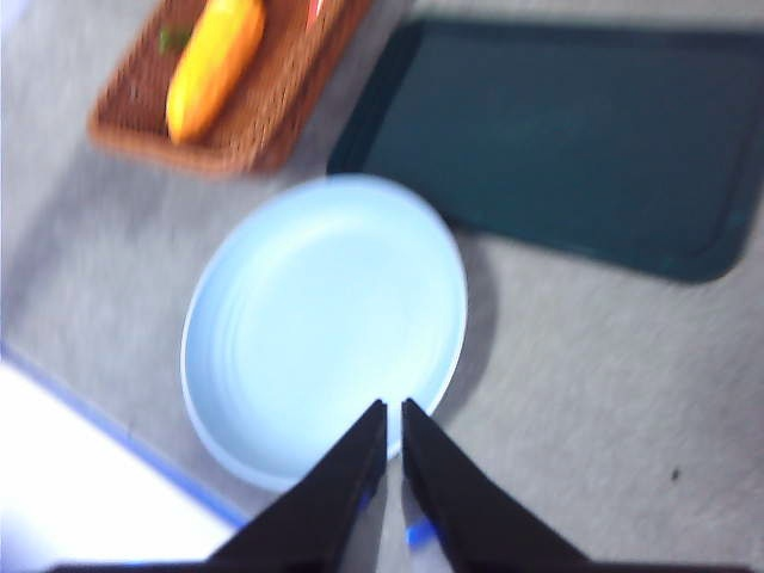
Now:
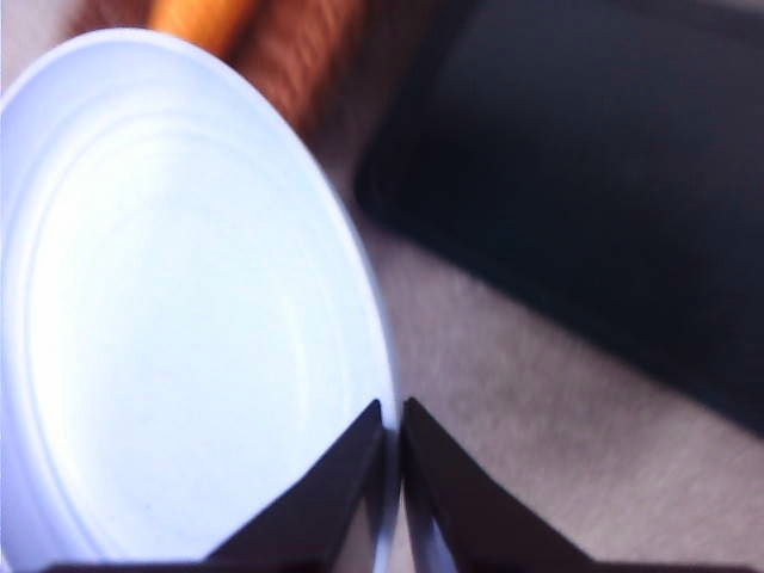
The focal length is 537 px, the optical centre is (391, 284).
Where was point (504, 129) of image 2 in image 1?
[435, 116]
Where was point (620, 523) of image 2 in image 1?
[556, 364]
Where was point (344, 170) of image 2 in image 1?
[322, 165]
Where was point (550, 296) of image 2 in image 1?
[482, 215]
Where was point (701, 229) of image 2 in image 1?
[579, 150]
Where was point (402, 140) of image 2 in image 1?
[361, 136]
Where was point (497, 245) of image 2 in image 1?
[438, 190]
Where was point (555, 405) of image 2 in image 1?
[495, 291]
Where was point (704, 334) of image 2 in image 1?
[593, 216]
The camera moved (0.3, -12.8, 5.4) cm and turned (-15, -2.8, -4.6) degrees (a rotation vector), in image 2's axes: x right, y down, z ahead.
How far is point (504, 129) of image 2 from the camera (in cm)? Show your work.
In image 1: (435, 116)
Lens distortion: small
Without the rotation = (435, 116) rotated by (15, 2.8, 4.6) degrees = (490, -52)
Shift in y = -52 − 129 = -181 px
Pixels from centre = -52 − 284 = -336 px
Depth = (focal length × move down − pixels from centre × move ahead) / shift = (537 × (-12.8) − (-336) × 5.4) / (-181) = (-6873.6 − (-1814.4)) / (-181) = -5059.2 / (-181) = 28.0 cm
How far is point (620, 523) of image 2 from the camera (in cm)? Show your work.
In image 1: (556, 364)
Lens distortion: small
Without the rotation = (556, 364) rotated by (15, 2.8, 4.6) degrees = (583, 237)
Shift in y = 237 − 523 = -286 px
Pixels from centre = 237 − 284 = -47 px
Depth = (focal length × move down − pixels from centre × move ahead) / shift = (537 × (-12.8) − (-47) × 5.4) / (-286) = (-6873.6 − (-253.8)) / (-286) = -6619.8 / (-286) = 23.1 cm
